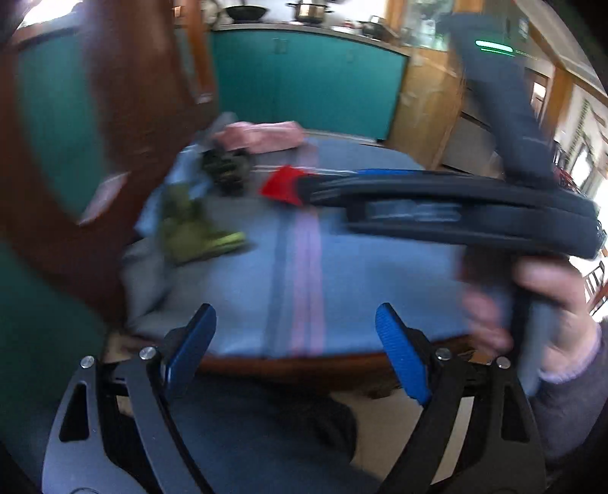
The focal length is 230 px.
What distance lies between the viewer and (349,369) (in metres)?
0.141

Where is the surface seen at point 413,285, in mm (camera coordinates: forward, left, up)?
(197, -113, -38)

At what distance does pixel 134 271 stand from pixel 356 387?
187 mm

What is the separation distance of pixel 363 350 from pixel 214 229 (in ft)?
0.566

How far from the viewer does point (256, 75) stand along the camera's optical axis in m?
1.177

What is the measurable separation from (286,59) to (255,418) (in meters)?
1.604

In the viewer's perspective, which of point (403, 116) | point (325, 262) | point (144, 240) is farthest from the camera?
point (403, 116)

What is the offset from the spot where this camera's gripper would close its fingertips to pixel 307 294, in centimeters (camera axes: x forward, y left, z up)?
(5.6, -1.1, -0.5)

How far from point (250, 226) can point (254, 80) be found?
1426 mm

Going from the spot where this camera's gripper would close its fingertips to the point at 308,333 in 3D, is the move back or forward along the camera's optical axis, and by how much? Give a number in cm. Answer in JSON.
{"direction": "forward", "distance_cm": 2.7}

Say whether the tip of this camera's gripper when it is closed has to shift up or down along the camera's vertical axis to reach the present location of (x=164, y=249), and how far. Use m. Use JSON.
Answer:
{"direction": "up", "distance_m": 0.030}

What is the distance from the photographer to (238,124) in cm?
32.2

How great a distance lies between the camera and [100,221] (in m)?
0.113

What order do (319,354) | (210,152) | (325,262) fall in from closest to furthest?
(319,354)
(325,262)
(210,152)

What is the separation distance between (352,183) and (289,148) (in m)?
0.290

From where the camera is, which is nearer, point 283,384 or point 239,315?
point 283,384

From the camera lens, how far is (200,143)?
302 mm

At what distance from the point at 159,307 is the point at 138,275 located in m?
0.035

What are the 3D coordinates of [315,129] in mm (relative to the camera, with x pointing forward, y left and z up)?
(1497, -148, 810)

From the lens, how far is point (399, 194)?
8.5cm

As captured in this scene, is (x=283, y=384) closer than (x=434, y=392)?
No

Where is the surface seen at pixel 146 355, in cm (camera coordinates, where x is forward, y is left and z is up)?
(6.4, 5.2, -3.9)

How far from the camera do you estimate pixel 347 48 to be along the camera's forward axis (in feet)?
3.433

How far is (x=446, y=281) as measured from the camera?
201 mm

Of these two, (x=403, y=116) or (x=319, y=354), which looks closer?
(x=319, y=354)

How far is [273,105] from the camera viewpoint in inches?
53.11

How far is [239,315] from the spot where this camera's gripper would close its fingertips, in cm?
5.8
